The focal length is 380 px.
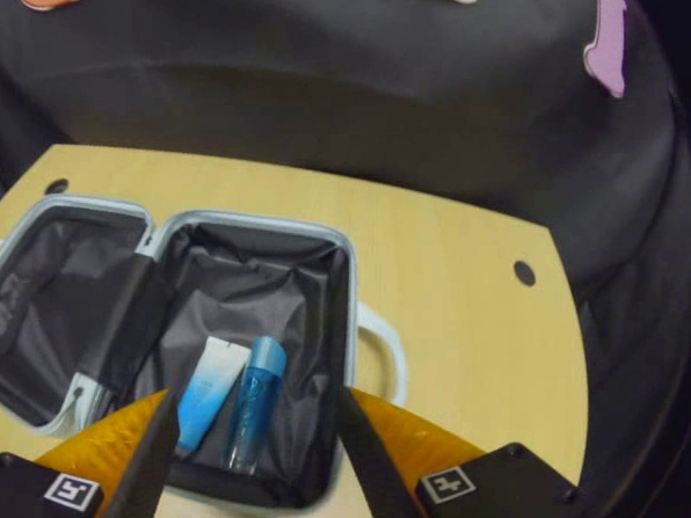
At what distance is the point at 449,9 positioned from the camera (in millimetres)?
418

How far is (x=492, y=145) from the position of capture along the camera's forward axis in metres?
0.600

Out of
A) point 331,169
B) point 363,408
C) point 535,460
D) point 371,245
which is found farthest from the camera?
point 331,169

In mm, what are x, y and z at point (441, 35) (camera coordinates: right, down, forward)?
(163, -359, 454)

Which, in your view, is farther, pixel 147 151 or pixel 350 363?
pixel 147 151

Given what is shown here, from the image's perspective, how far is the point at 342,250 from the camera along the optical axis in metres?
0.413

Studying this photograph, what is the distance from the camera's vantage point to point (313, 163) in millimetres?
686

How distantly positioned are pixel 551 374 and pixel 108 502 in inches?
21.50

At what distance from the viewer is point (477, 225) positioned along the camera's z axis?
626 millimetres

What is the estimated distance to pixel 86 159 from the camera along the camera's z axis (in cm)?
57.1

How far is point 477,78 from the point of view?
498 mm

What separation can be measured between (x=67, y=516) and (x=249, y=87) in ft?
2.130

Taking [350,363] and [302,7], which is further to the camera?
[302,7]

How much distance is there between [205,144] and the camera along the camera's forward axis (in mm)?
650

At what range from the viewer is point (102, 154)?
587 mm

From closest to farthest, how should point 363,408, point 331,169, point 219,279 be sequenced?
point 363,408, point 219,279, point 331,169

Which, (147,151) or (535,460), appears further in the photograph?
(147,151)

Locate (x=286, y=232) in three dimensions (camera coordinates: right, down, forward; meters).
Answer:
(-0.063, -0.034, 0.413)

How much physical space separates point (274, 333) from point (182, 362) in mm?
104

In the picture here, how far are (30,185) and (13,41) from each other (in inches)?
13.34

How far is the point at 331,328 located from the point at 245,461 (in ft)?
0.576

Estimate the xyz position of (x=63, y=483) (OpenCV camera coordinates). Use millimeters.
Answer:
(-64, 64, 57)

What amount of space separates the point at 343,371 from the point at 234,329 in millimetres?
137
